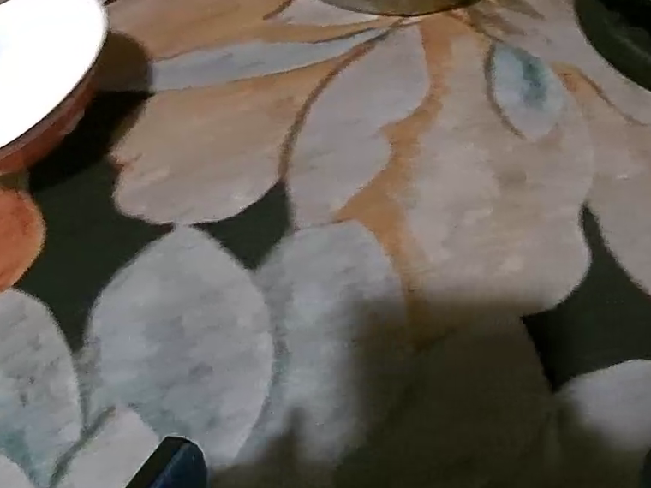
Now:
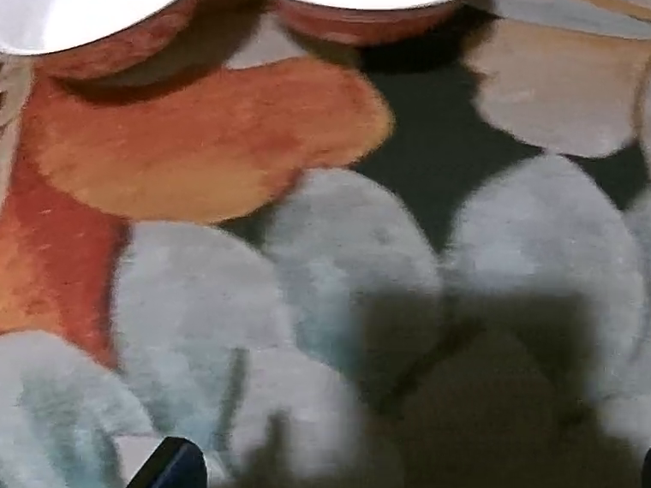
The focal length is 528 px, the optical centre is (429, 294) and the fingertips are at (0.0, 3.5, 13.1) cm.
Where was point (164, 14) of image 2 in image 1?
out of view
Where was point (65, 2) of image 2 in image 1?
out of view
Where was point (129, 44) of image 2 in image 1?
out of view
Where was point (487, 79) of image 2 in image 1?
[127, 166]
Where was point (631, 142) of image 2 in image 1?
[273, 189]
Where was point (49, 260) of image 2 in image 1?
out of view
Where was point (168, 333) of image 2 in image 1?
out of view
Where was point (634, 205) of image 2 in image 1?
[268, 258]
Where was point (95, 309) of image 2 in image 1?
out of view
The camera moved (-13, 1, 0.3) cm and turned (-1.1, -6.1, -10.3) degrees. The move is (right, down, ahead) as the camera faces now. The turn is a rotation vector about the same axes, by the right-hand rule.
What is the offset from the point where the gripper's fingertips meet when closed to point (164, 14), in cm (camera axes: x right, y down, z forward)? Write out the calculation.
Match in image 1: out of view, so can't triangulate
Depth by eye ≈ 15.4 cm
Right of the camera ≈ -9.6 cm
Down from the camera ≈ -10.2 cm
Offset = (right, down, depth) - fingertips = (-9.6, -10.2, 15.4) - (0.0, 3.5, 13.1) = (-9.6, -13.7, 2.3) cm
Between the fingers? no
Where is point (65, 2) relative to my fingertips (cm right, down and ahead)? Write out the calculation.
Match in image 1: out of view, so can't triangulate
Depth by eye ≈ 17.7 cm
Right of the camera ≈ -17.3 cm
Down from the camera ≈ -13.9 cm
Offset = (right, down, depth) - fingertips = (-17.3, -13.9, 17.7) - (0.0, 3.5, 13.1) = (-17.3, -17.4, 4.6) cm
Between the fingers? no
